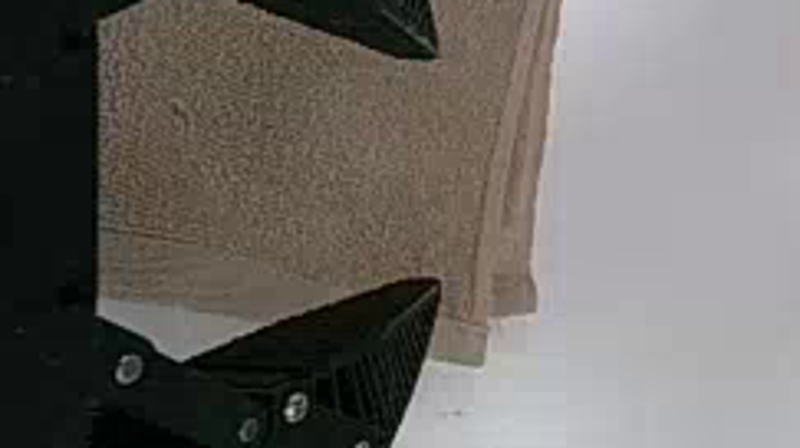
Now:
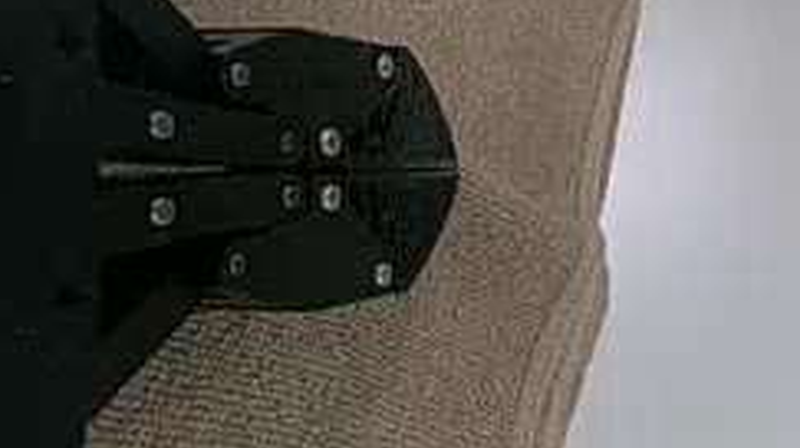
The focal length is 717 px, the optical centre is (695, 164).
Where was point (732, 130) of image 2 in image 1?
out of view
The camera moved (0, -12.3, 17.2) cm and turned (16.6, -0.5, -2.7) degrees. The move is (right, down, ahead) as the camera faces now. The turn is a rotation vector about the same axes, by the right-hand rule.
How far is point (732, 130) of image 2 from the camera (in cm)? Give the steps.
Match in image 1: out of view, so can't triangulate
Depth by eye ≈ 36.9 cm
